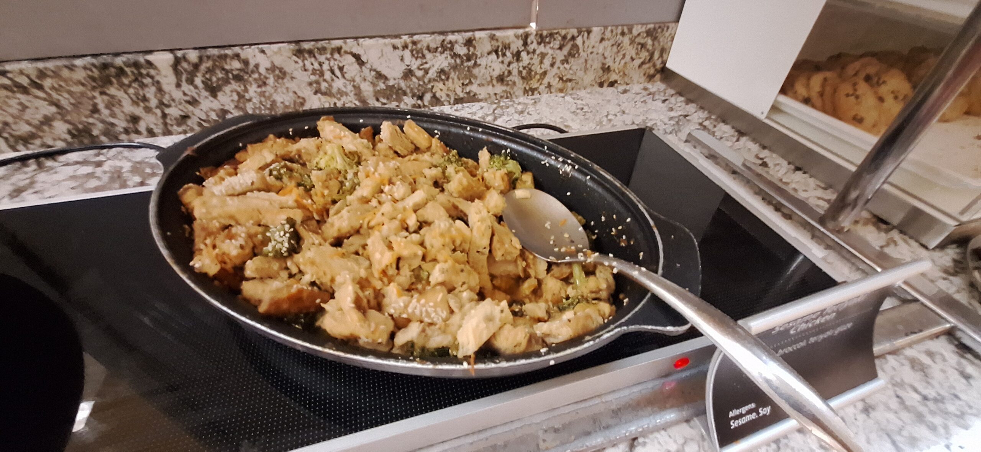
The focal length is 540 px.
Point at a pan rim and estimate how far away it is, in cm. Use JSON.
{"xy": [428, 366], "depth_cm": 30.4}
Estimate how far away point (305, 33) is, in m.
0.565
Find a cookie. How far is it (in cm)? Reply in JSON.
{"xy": [890, 96], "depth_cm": 56.1}
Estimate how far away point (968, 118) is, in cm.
55.5
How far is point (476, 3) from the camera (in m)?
0.606
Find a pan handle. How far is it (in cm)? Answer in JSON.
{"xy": [202, 136], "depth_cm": 44.0}
